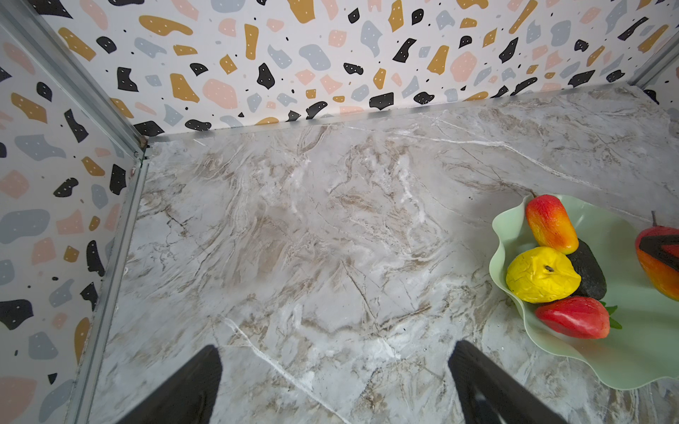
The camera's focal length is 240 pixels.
Q1. Fingertips to the lumpy yellow toy fruit located at x=543, y=278, what's the distance?
A1. About 32.1 cm.

Q2. how far left-right is the red strawberry located at x=576, y=317 relative to the hand
A2. Maybe 28.9 cm to the right.

Q3. i need the depth for the red strawberry located at x=576, y=317
A3. It's about 28.1 cm away.

